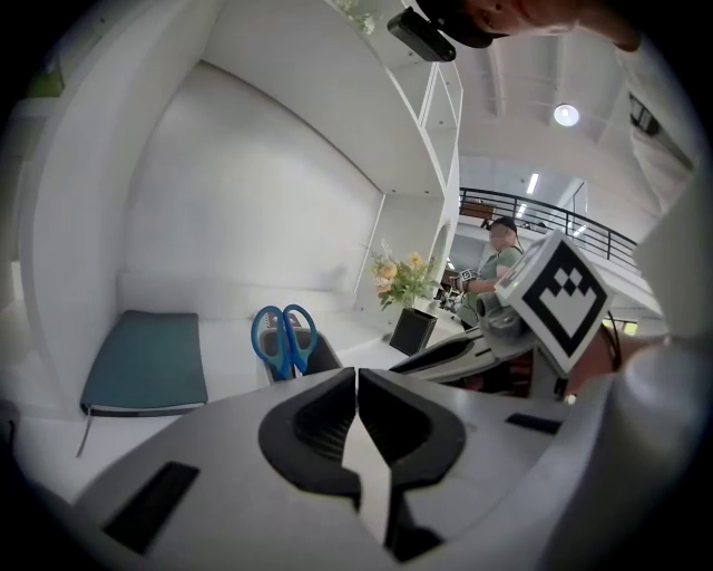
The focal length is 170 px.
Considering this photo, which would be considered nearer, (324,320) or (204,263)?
(204,263)

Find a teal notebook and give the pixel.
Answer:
(146,363)

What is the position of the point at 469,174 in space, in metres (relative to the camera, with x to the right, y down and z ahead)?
(3.172, -3.120, 3.689)

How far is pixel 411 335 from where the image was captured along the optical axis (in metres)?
0.452

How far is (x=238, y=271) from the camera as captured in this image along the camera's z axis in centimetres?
33.6

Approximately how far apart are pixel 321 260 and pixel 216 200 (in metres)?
0.325

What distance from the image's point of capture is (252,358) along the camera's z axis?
0.245 m

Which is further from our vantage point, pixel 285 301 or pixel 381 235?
pixel 381 235

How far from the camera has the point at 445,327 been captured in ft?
3.199

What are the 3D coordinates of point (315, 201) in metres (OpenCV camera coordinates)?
(-0.113, -0.235, 0.432)

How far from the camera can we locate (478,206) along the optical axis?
3.591 metres

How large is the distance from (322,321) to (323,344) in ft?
0.826

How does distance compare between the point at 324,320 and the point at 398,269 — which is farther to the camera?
the point at 324,320

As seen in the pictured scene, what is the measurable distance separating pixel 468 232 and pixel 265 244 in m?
4.646

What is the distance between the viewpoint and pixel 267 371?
142 mm

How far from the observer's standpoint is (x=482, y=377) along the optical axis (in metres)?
0.093

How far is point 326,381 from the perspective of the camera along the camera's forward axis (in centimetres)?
8.1

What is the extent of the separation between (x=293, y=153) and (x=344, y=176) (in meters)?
0.183
